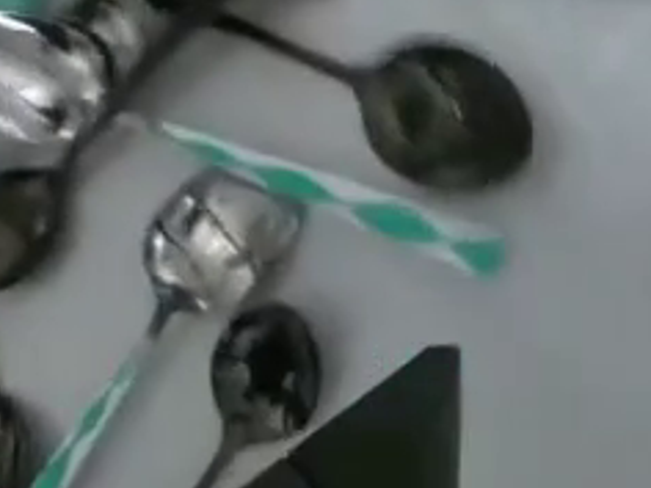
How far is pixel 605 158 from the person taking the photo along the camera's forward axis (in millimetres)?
254

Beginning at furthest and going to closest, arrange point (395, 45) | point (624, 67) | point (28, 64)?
1. point (28, 64)
2. point (395, 45)
3. point (624, 67)

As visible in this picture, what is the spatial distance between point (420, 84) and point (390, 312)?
0.243 feet

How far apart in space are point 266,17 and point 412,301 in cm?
10.3

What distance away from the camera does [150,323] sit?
0.320 metres

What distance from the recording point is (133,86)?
0.305 metres

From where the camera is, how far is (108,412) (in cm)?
31.9

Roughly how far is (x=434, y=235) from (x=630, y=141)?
65mm

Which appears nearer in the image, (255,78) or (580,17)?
(580,17)

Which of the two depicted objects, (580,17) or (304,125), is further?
(304,125)

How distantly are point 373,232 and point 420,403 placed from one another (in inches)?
7.81

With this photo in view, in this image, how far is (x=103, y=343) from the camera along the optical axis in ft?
1.076

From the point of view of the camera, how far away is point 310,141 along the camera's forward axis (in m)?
0.293

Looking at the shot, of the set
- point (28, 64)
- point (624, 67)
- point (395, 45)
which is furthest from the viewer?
point (28, 64)

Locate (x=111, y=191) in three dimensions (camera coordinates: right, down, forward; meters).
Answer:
(-0.071, -0.018, 0.323)

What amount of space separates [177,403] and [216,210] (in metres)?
0.069

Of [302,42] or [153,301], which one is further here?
[153,301]

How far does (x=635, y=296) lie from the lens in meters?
0.252

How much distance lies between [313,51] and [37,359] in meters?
0.149

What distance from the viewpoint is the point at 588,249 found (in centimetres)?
25.7

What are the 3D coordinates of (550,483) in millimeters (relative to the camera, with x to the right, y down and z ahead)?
(69, 74, 266)

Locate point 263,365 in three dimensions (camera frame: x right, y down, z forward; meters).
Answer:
(-0.018, 0.037, 0.286)

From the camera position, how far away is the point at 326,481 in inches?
2.80
